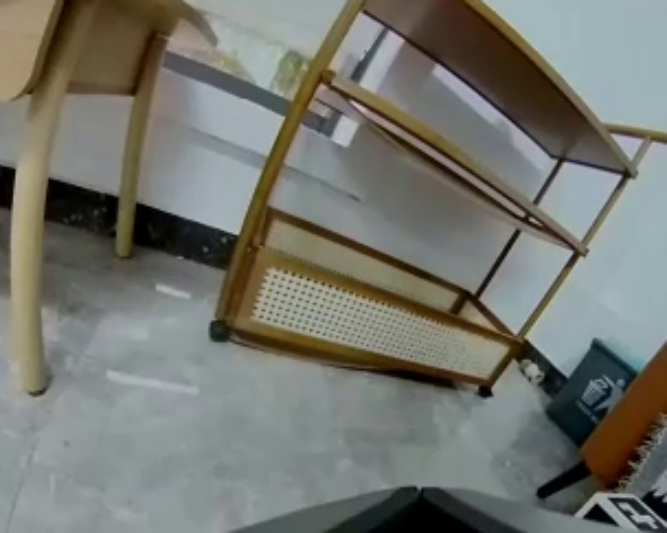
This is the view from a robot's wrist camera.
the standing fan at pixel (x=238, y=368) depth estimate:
No standing fan in this image.
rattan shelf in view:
Yes.
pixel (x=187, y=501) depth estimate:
30.7 centimetres.
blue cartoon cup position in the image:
No blue cartoon cup visible.
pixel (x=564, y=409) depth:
75.5 centimetres.
